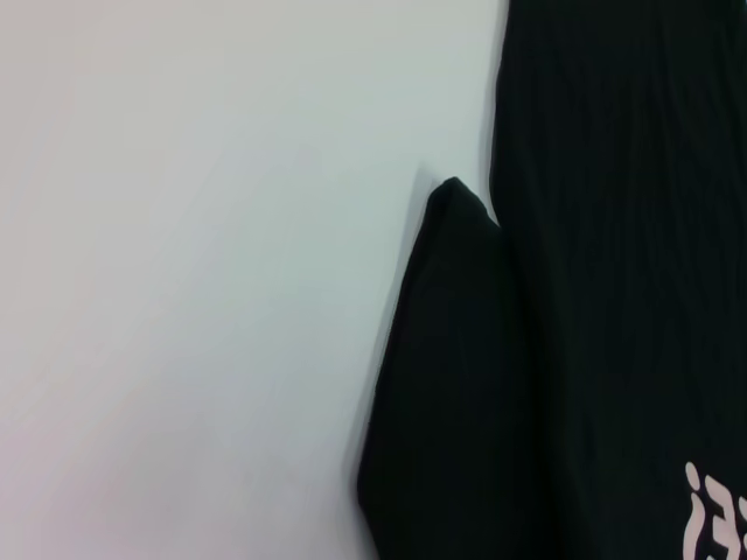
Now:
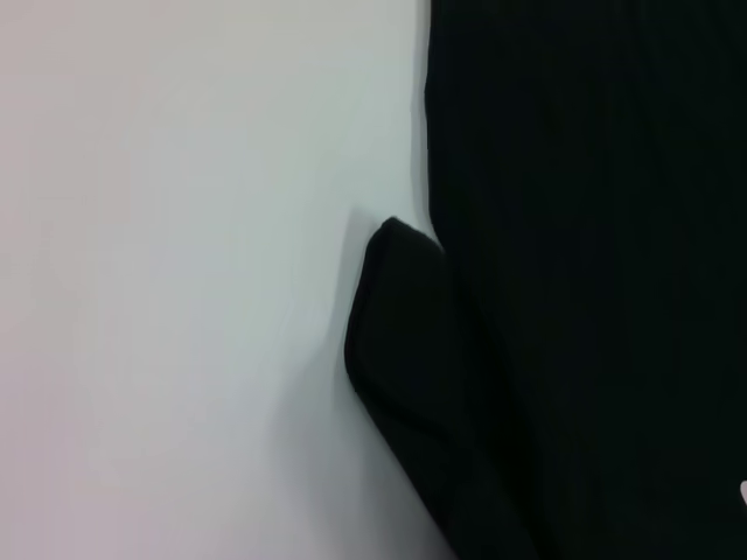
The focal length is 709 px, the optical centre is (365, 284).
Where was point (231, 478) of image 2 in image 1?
[319, 357]
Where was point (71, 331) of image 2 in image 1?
[217, 210]
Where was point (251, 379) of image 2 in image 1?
[339, 283]
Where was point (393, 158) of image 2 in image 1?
[459, 127]
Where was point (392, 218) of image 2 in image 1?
[454, 178]
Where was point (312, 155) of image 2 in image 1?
[400, 110]
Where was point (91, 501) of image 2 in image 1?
[222, 347]
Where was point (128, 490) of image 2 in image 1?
[247, 346]
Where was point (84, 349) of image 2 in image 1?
[225, 227]
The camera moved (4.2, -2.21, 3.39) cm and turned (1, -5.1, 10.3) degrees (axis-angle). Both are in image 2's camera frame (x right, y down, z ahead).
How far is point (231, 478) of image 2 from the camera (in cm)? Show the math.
Match in image 1: (319, 357)
Lens distortion: small
Without the rotation = (319, 357) rotated by (-1, 5.1, -10.3) degrees = (397, 371)
Parallax in x = 397 − 231 = 166 px
Pixels from centre = 397 − 365 = 32 px
Depth = (focal length × move right − pixels from centre × move ahead) / parallax = (709 × 4.2 − 32 × 3.39) / 166 = (2977.8 − 108.48) / 166 = 2869.32 / 166 = 17.3 cm
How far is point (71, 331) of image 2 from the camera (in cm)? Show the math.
Match in image 1: (217, 210)
Lens distortion: small
Without the rotation = (217, 210) rotated by (-1, 5.1, -10.3) degrees = (272, 245)
Parallax in x = 272 − 71 = 201 px
Pixels from centre = 272 − 365 = -93 px
Depth = (focal length × move right − pixels from centre × move ahead) / parallax = (709 × 4.2 − (-93) × 3.39) / 201 = (2977.8 − (-315.27)) / 201 = 3293.07 / 201 = 16.4 cm
